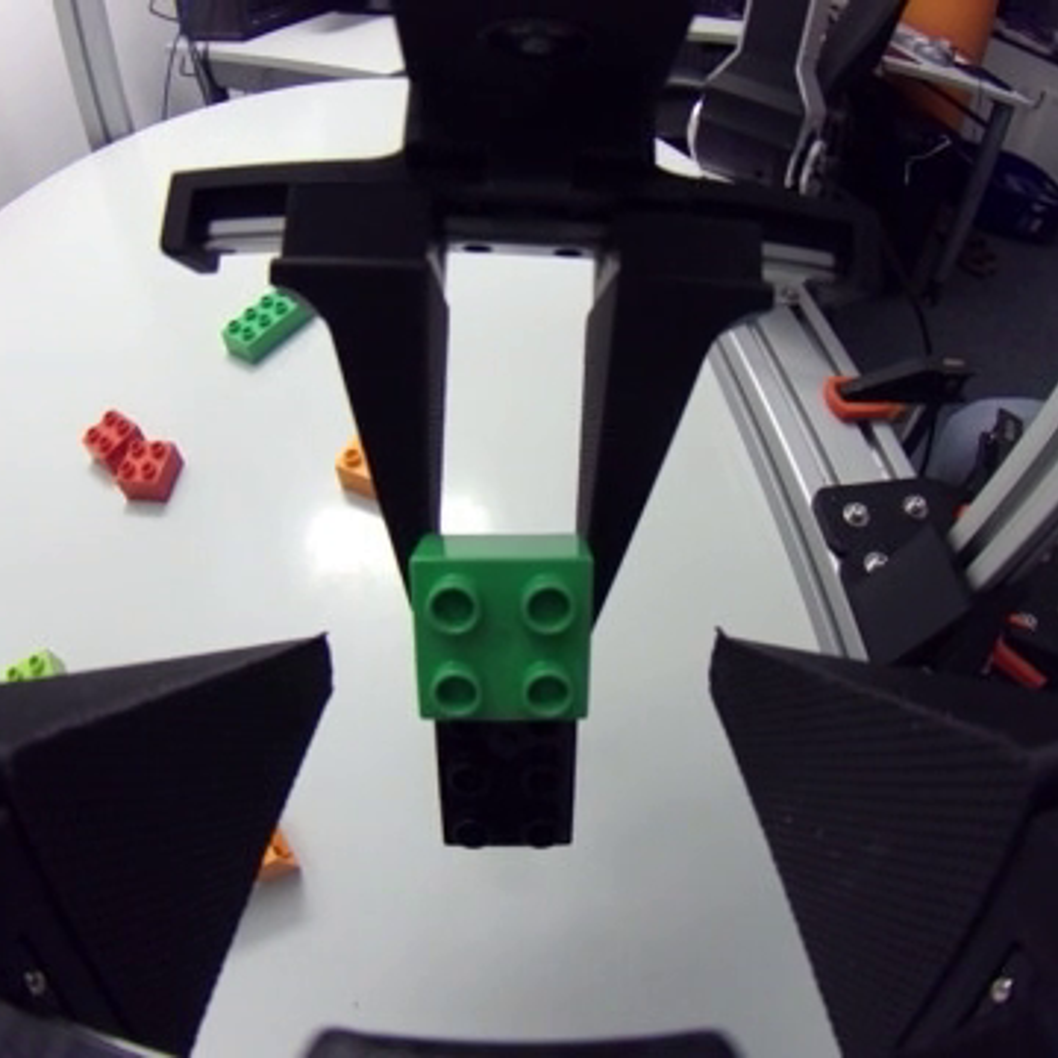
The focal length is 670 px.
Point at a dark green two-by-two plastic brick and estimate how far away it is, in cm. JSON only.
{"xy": [498, 586], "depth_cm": 11.3}
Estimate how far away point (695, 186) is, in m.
0.122
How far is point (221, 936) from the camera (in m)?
0.064
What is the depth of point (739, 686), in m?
0.097
